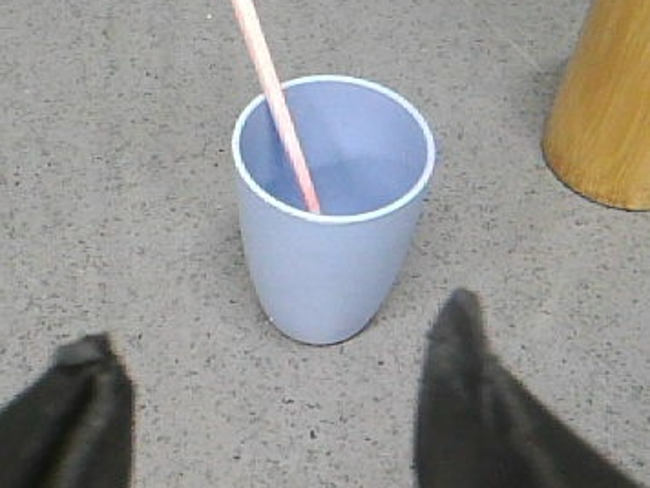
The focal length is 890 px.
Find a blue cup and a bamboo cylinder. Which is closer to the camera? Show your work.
Blue cup: pixel (324, 267), depth ≈ 34.2 cm
Bamboo cylinder: pixel (621, 112), depth ≈ 42.5 cm
Compare the depths: 34.2 < 42.5
Closer: blue cup
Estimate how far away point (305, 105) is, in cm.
37.0
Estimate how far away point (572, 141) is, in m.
0.46
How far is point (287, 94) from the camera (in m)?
0.36
